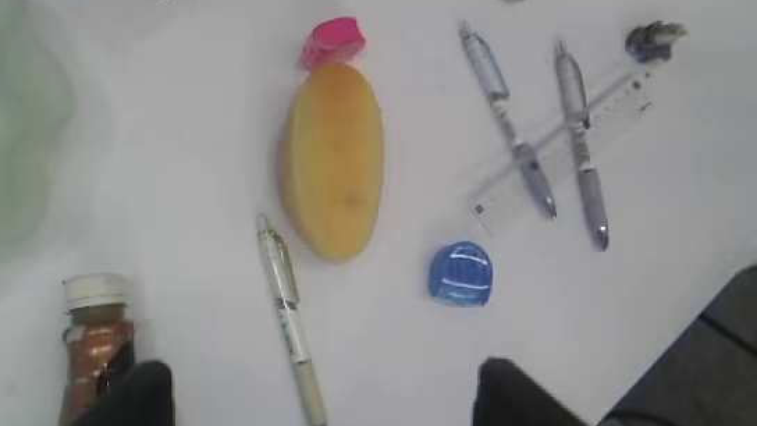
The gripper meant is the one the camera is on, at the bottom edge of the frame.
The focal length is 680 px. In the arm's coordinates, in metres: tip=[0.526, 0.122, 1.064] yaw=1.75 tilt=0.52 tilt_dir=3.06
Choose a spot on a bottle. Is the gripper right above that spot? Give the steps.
Bottle: pixel (99, 336)
Spot straight below the gripper: (245, 344)
Gap right in the picture ≈ -0.079 m
Gap up in the picture ≈ 0.006 m
Picture right, in the arm's axes = (cos(yaw), sin(yaw)) = (cos(1.75), sin(1.75)) = (-0.178, 0.984)
Picture up, in the arm's axes = (-sin(yaw), cos(yaw)) = (-0.984, -0.178)
Move = gap right · picture right + gap up · picture up = -0.079 · (-0.178, 0.984) + 0.006 · (-0.984, -0.178) = (0.008, -0.079) m
Goal = tip + move = (0.526, 0.122) + (0.008, -0.079) = (0.534, 0.043) m
Length of the move = √(0.008² + (-0.079)²) = 0.079 m
Lined up (within 0.02 m)? 0.079 ≥ 0.02, so no
